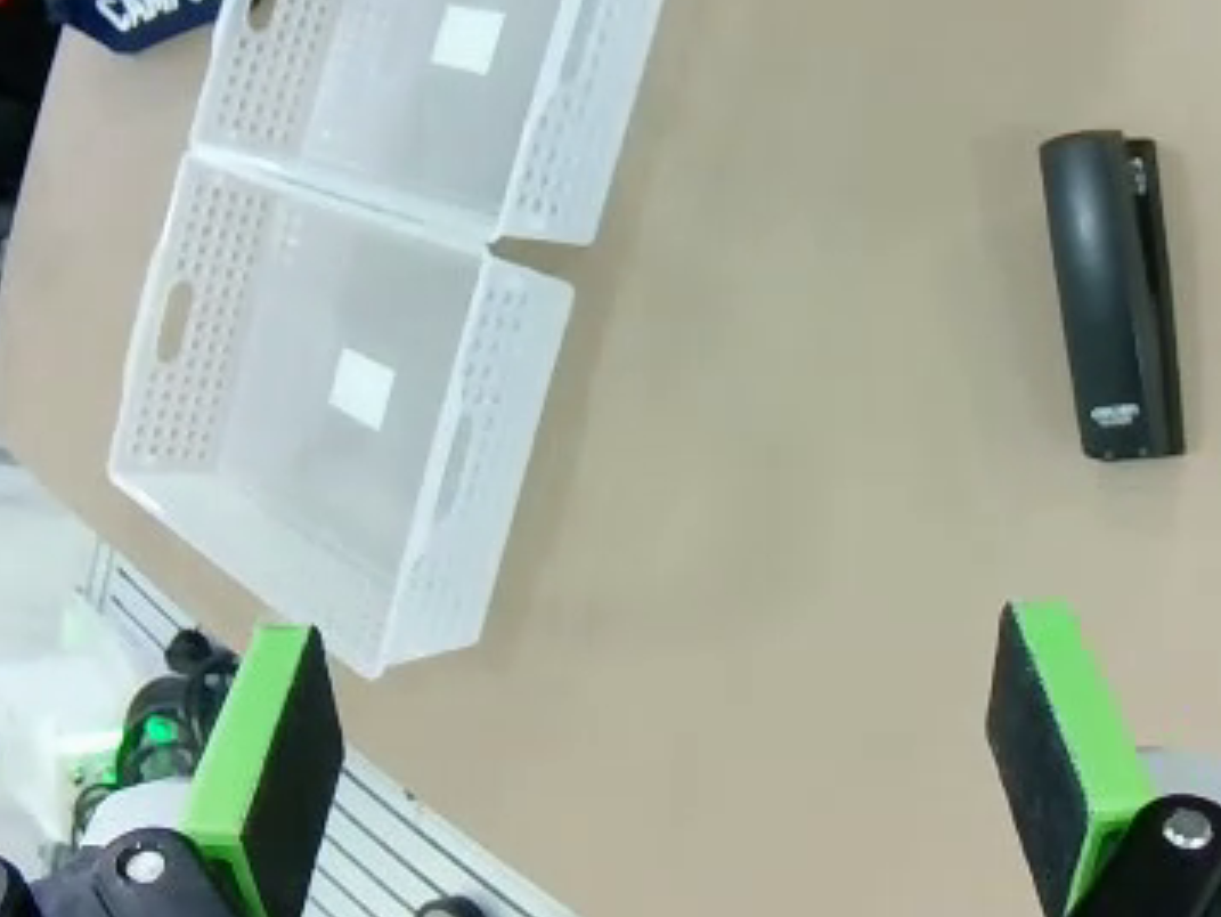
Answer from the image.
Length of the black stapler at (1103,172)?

114 mm.

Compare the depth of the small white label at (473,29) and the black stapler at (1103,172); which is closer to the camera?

The black stapler.

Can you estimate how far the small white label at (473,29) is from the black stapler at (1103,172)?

394 mm.

